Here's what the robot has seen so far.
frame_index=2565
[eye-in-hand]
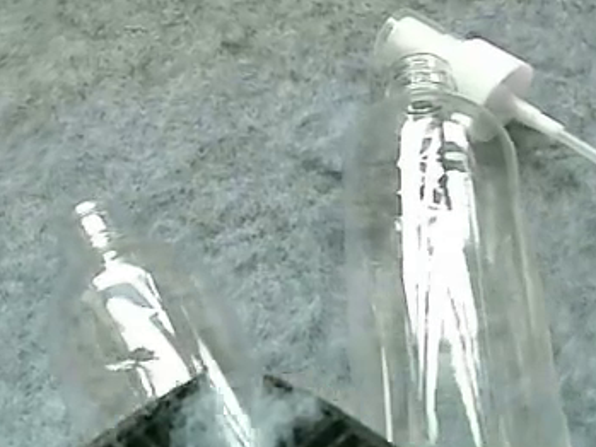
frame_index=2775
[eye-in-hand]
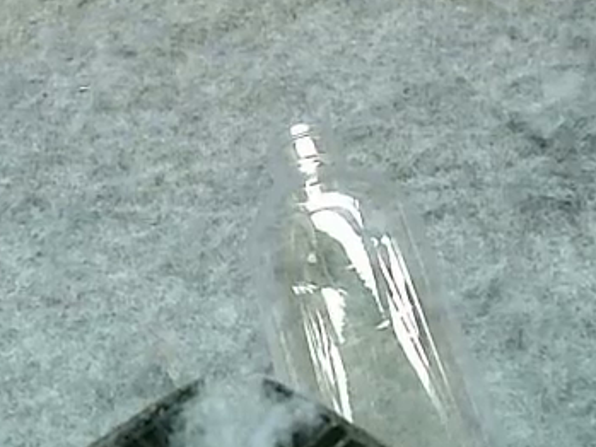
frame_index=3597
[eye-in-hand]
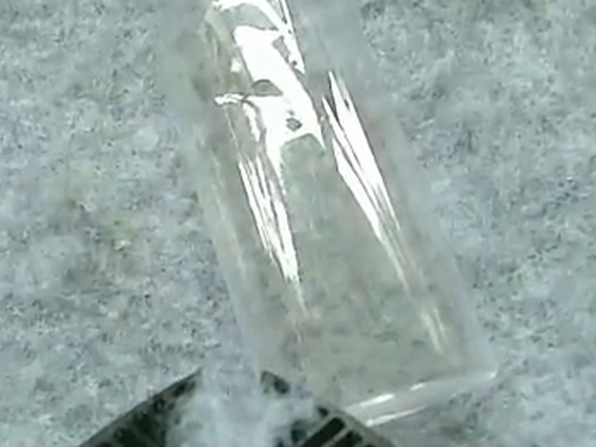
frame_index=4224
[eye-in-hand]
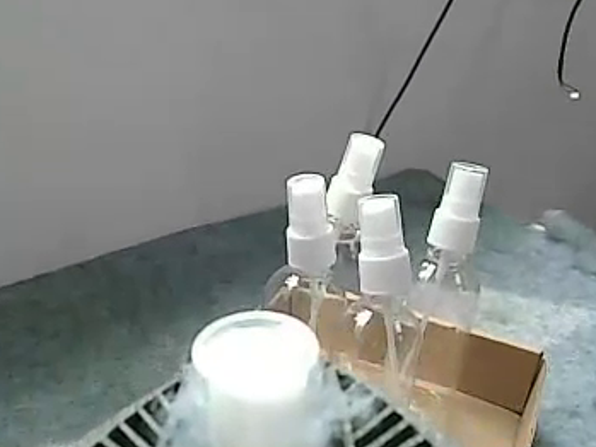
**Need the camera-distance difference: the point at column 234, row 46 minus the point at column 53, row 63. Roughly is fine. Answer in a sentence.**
The point at column 234, row 46 is farther by 96 millimeters.

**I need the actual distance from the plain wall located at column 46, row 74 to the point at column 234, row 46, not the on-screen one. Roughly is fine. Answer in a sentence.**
My estimate is 152 millimeters.

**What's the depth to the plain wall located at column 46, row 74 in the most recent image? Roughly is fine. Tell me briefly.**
Around 483 millimeters.

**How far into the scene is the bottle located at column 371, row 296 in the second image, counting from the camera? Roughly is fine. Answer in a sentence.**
The depth is 199 millimeters.

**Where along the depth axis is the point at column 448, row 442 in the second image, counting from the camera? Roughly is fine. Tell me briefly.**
About 180 millimeters.

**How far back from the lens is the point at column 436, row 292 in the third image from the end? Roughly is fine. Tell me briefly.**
Maybe 199 millimeters.

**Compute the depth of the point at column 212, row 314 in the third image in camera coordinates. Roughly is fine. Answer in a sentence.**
It's roughly 167 millimeters from the lens.

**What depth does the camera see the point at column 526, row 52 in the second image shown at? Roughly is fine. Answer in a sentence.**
The point at column 526, row 52 in the second image shown sits about 237 millimeters away.

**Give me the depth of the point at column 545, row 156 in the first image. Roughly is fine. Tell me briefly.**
Around 219 millimeters.

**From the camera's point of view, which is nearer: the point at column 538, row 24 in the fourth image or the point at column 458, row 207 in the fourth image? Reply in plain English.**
Should be the point at column 458, row 207 in the fourth image.

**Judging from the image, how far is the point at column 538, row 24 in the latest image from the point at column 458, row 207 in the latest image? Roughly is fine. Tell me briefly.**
Roughly 554 millimeters.

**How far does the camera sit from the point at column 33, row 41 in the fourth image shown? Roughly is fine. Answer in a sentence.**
I'd estimate 469 millimeters.

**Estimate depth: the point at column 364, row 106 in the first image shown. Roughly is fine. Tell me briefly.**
About 233 millimeters from the camera.

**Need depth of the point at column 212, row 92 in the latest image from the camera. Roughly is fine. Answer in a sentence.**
I'd say 581 millimeters.

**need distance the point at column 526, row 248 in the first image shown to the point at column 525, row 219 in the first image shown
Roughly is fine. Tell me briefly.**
About 9 millimeters.

